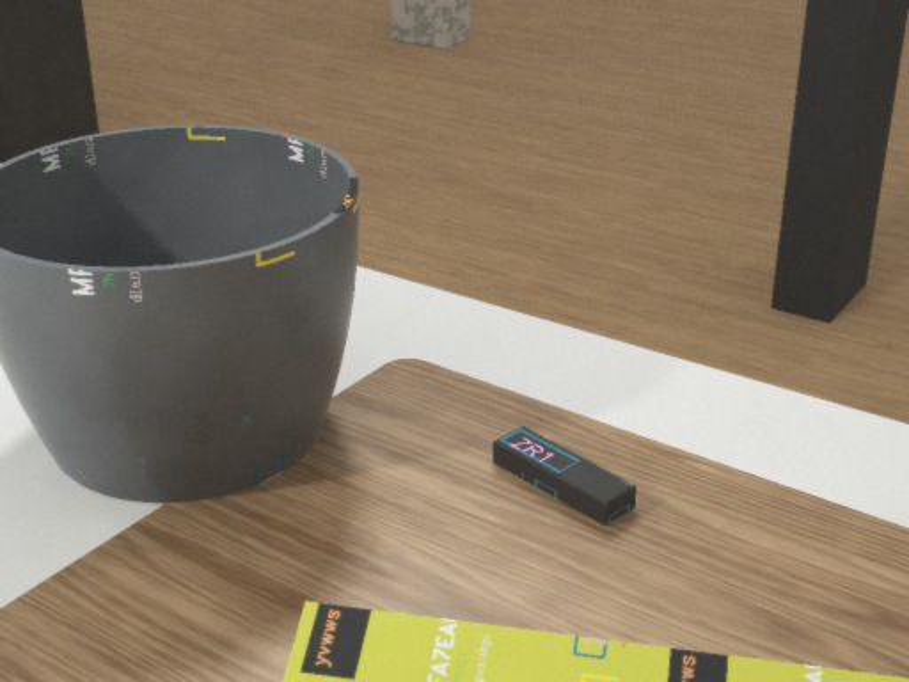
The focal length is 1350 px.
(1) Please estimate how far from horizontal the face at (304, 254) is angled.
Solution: 89 deg
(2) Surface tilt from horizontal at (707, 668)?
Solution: 22 deg
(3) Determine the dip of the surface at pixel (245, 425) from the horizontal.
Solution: 77 deg
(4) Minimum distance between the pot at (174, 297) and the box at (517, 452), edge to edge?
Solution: 2.7 in
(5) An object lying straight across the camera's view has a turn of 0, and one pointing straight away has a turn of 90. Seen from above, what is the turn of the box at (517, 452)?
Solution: 47 deg
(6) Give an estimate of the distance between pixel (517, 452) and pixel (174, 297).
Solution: 6.1 in
